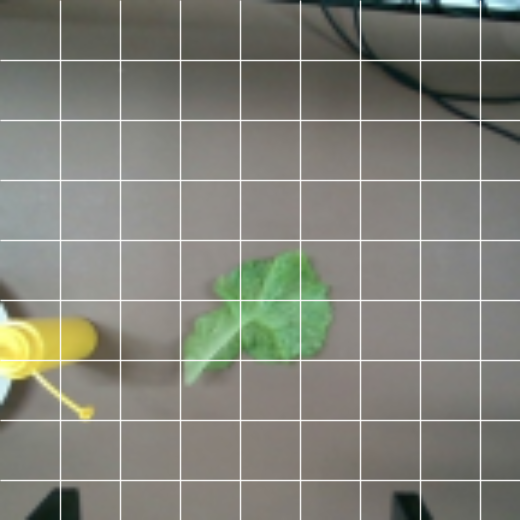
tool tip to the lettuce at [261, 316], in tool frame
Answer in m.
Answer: Right 0.00m; up 0.01m; forward 0.38m.
